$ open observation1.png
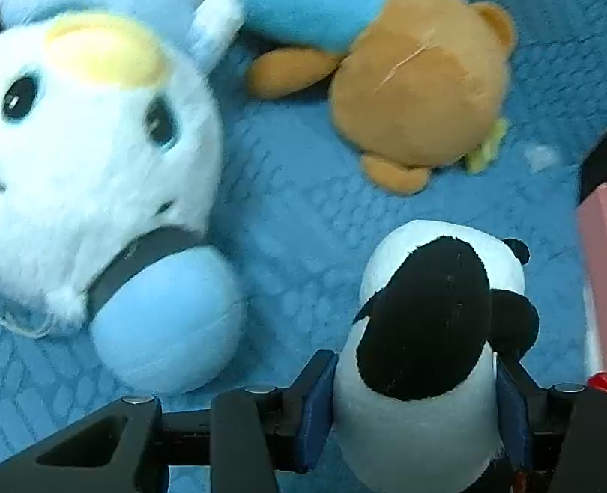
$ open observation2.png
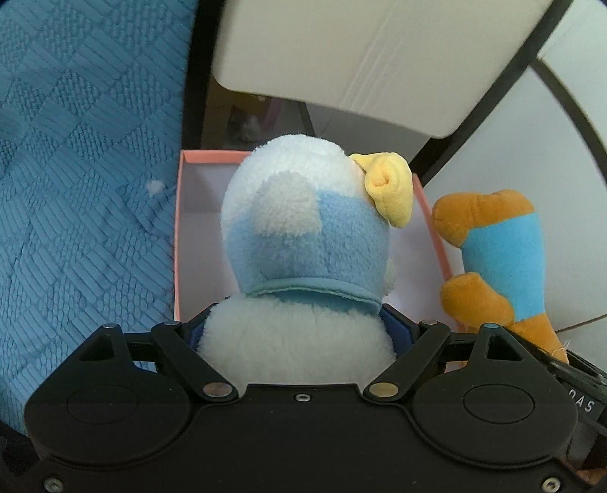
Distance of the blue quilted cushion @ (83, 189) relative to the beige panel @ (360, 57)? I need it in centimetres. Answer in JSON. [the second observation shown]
{"value_cm": 40}
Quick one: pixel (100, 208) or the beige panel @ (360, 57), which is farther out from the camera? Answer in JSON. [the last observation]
{"value": "pixel (100, 208)"}
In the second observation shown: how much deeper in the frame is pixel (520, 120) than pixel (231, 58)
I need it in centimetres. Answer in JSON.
{"value_cm": 6}
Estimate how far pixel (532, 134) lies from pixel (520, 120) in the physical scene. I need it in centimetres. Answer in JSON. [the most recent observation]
{"value_cm": 3}
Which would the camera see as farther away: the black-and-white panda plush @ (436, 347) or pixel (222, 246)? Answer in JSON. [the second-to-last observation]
{"value": "pixel (222, 246)"}
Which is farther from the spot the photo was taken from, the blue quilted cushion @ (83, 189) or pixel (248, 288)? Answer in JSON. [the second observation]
{"value": "blue quilted cushion @ (83, 189)"}
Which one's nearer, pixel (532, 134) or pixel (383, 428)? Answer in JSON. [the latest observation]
{"value": "pixel (383, 428)"}
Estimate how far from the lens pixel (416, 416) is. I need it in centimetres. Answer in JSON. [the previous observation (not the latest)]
{"value_cm": 12}
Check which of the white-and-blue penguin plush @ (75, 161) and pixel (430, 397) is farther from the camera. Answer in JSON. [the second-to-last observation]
{"value": "white-and-blue penguin plush @ (75, 161)"}
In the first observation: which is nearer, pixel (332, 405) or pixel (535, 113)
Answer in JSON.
{"value": "pixel (332, 405)"}
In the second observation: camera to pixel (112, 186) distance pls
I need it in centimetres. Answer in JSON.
{"value_cm": 34}
